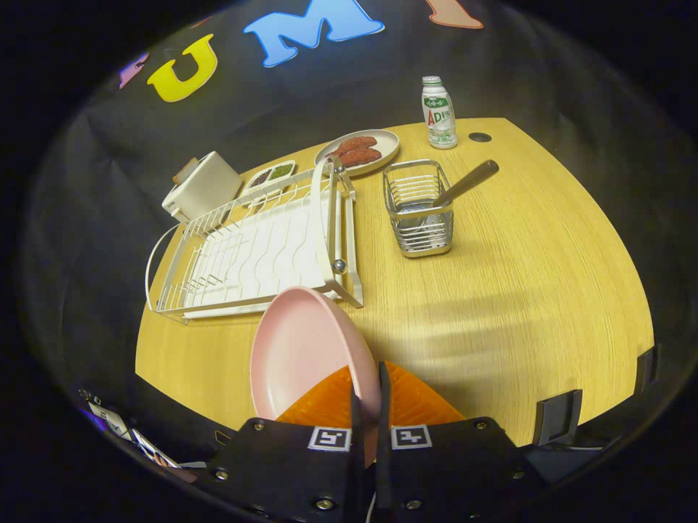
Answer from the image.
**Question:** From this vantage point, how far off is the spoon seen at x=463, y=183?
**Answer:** 178 millimeters from the camera.

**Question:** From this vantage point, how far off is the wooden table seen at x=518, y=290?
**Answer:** 218 millimeters from the camera.

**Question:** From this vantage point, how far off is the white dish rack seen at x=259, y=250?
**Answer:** 422 millimeters from the camera.

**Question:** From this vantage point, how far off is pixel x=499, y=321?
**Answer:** 208 millimeters from the camera.

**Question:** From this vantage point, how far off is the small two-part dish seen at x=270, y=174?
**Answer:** 582 millimeters from the camera.

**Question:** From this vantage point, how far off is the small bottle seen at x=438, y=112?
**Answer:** 338 millimeters from the camera.

